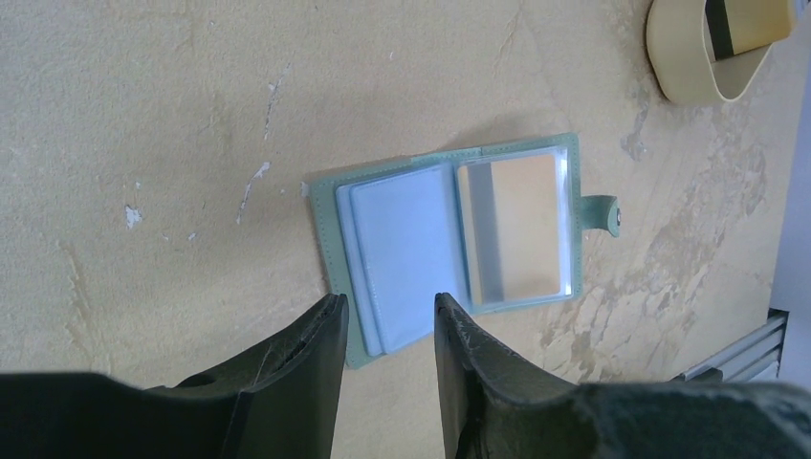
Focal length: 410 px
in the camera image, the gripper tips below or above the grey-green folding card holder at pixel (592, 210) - Below
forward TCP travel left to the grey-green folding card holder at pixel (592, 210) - 9.6 centimeters
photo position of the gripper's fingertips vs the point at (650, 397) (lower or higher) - Higher
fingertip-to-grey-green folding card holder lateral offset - Right 11.7 centimeters
